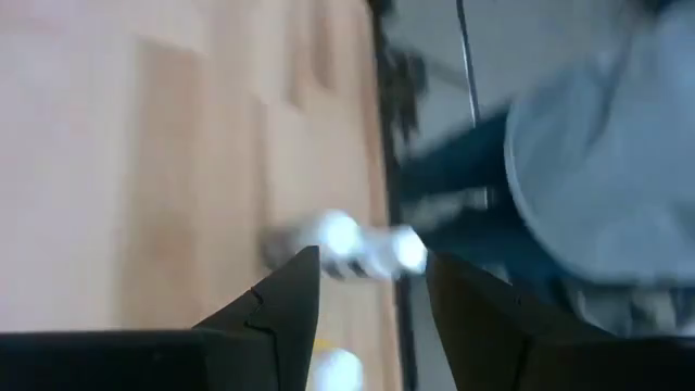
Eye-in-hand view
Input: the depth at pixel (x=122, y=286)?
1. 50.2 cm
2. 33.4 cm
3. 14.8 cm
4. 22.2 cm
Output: 4
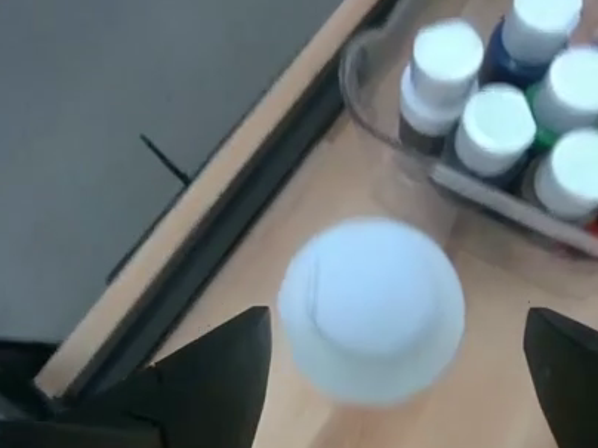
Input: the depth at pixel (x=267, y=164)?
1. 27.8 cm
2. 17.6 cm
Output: 1
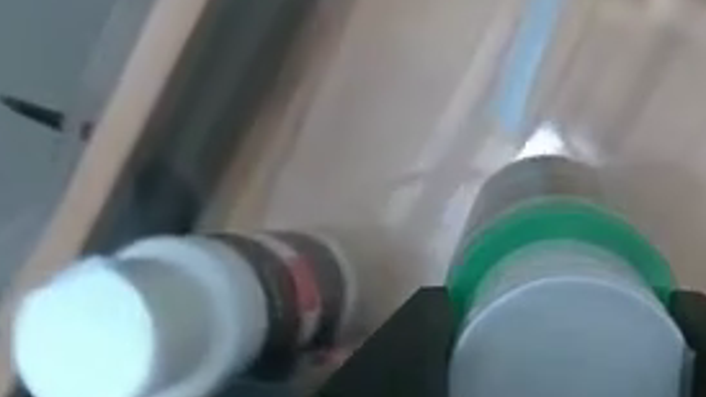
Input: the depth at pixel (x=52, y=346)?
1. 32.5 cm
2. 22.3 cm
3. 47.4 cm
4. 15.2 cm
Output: 4
